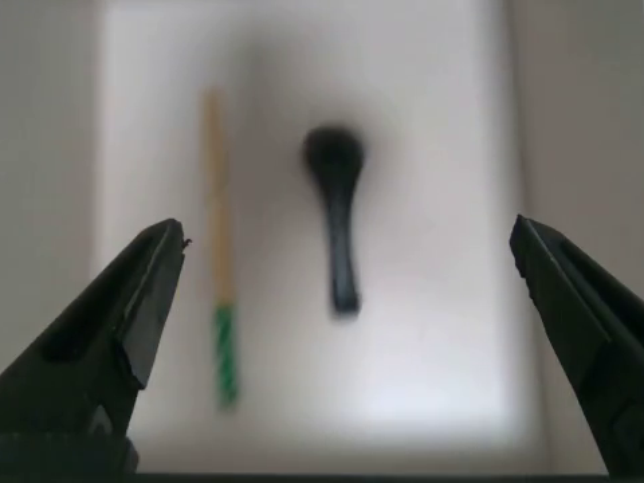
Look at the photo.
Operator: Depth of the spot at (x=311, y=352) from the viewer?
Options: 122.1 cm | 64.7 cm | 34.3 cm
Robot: 34.3 cm
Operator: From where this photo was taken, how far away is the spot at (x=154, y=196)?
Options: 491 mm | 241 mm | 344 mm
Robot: 344 mm
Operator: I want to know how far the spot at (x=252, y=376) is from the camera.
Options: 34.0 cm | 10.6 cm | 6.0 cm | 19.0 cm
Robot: 34.0 cm
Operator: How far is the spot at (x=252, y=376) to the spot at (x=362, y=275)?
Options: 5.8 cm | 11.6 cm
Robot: 11.6 cm
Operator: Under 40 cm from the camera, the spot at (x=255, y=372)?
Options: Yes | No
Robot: Yes
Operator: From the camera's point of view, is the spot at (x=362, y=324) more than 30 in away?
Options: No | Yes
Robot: No
